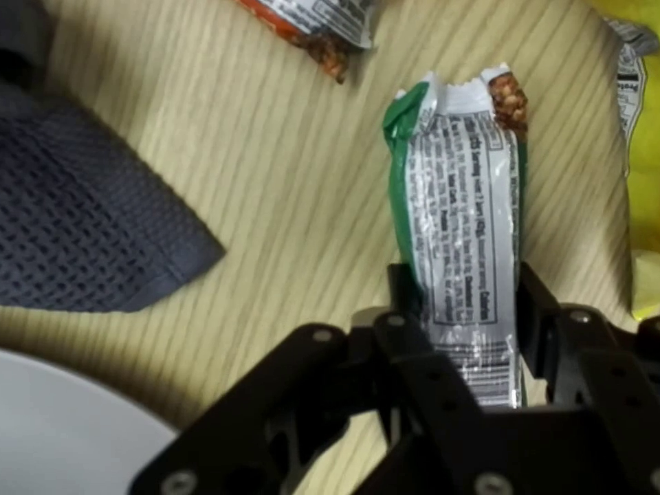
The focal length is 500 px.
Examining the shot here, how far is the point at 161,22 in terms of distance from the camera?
164 millimetres

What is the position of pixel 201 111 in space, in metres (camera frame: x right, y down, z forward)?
(-0.042, -0.044, 0.168)

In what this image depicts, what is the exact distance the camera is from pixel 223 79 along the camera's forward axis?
0.166 metres

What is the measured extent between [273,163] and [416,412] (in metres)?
0.105

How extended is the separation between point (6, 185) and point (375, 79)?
0.117m

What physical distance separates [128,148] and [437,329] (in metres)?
0.117

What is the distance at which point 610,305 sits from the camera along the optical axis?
0.167 m

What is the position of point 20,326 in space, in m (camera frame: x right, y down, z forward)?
(-0.110, 0.028, 0.189)

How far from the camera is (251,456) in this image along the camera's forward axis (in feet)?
0.285

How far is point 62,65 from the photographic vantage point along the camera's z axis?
0.170 meters

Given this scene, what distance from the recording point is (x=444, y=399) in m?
0.089

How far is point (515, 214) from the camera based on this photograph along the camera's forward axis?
140 mm

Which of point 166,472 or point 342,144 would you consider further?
point 342,144

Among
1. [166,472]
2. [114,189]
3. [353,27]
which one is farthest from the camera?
[114,189]

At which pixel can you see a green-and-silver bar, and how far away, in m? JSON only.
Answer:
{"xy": [460, 193], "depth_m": 0.140}

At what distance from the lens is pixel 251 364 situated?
182mm

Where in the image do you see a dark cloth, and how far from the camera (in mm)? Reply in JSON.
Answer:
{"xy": [61, 212], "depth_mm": 166}

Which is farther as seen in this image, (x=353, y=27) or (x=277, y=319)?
(x=277, y=319)

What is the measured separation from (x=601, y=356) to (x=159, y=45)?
6.10 inches
